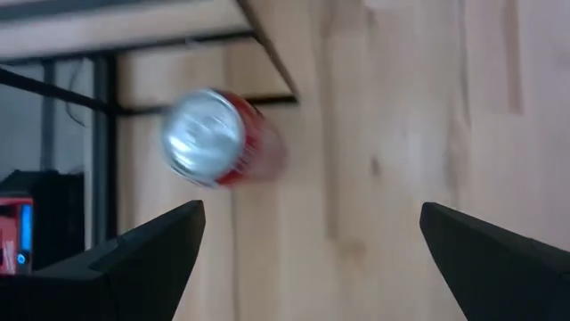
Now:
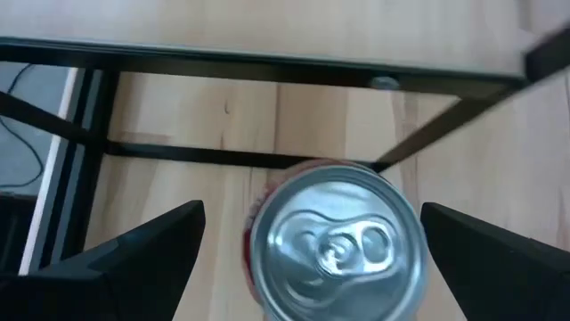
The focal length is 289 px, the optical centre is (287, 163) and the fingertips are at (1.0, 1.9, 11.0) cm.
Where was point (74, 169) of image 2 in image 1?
[101, 133]
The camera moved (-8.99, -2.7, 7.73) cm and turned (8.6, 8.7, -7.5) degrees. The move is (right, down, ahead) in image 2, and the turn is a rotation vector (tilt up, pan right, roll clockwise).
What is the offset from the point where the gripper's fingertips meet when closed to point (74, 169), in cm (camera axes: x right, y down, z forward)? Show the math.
In image 1: (101, 133)
Lens distortion: small
With the camera's turn undone = (101, 133) rotated by (-8.6, -8.7, 7.5) degrees = (38, 146)
Shift in x = 38 - 74 = -36 px
Pixels from centre = 38 - 287 = -249 px
Depth = (focal length * move right - pixels from centre * move ahead) / shift = (289 * (-8.99) - (-249) * 7.73) / (-36) = (-2598.11 - (-1924.77)) / (-36) = -673.34 / (-36) = 18.7 cm
Right of the camera ≈ -14.0 cm
Down from the camera ≈ 0.4 cm
Offset = (right, down, depth) - fingertips = (-14.0, 0.4, 18.7) - (1.0, 1.9, 11.0) = (-15.0, -1.5, 7.7) cm
Between the fingers? no
